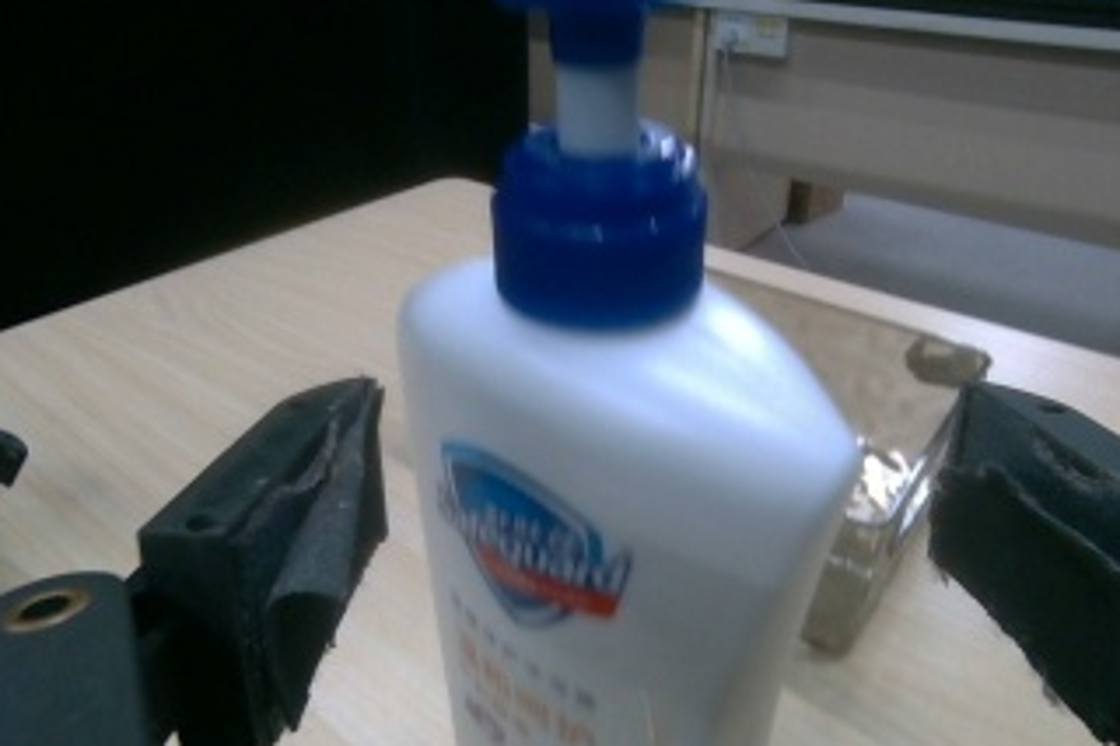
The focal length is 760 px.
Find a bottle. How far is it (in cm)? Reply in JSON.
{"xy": [635, 446], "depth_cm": 12.0}
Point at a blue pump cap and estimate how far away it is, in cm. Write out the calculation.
Location: (600, 218)
Endpoints: (495, 225), (701, 225)
Size in the image = 701 - 495 = 206 px
Physical size ≈ 3.3 cm
Distance = focal length · physical size / size in the image = 760 · 3.3 / 206 = 12.2 cm
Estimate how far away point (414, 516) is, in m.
0.380
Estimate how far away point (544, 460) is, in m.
0.128
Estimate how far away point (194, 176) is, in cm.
139.7
